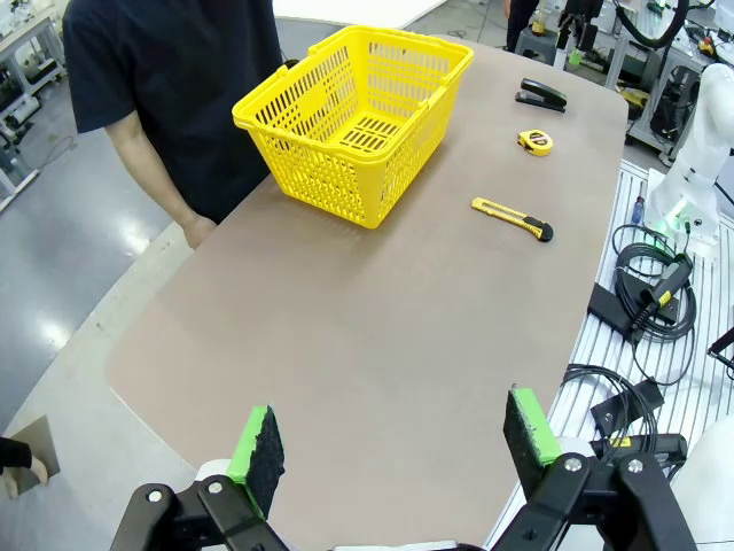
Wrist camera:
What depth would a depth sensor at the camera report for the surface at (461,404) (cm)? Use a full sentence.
The z-distance from the camera to the surface at (461,404) is 50.3 cm.
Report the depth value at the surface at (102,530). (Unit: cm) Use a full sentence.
In camera coordinates, the surface at (102,530) has a depth of 110.2 cm.
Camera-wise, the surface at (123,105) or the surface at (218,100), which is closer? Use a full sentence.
Between the surface at (123,105) and the surface at (218,100), the one more in the foreground is the surface at (123,105).
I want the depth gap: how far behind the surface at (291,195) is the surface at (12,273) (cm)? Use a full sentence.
Relative to the camera, the surface at (12,273) is deeper than the surface at (291,195) by 116.4 cm.
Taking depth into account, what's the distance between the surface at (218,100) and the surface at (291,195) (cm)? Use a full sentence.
The surface at (218,100) and the surface at (291,195) sit about 24.7 cm from each other.
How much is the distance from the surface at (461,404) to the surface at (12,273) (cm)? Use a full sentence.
distance from the surface at (461,404) to the surface at (12,273) is roughly 262.4 cm
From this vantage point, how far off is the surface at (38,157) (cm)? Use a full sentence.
Relative to the camera, the surface at (38,157) sits at a depth of 248.8 cm.
